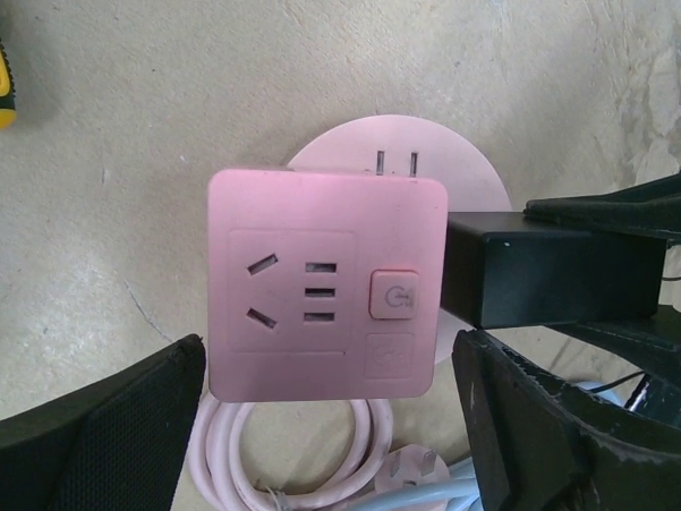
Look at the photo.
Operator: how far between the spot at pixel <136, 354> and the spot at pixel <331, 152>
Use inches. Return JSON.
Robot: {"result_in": 4.5}
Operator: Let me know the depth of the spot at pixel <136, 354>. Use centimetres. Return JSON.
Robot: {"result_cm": 20.0}
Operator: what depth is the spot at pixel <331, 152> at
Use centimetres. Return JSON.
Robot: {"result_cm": 17.3}
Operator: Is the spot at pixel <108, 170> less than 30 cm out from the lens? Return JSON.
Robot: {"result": true}
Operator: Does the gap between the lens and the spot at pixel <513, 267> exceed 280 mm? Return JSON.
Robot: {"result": false}
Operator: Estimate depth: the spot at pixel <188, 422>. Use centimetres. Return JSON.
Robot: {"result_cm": 12.9}
